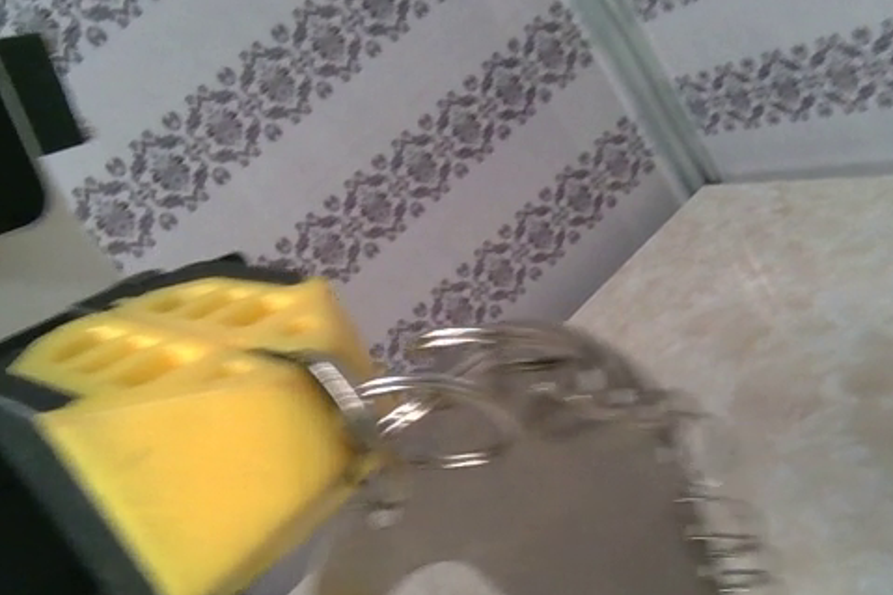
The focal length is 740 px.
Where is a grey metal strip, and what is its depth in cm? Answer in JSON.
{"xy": [685, 161], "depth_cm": 80.2}
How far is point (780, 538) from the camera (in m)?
0.398
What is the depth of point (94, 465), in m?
0.097
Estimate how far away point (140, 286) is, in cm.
14.6
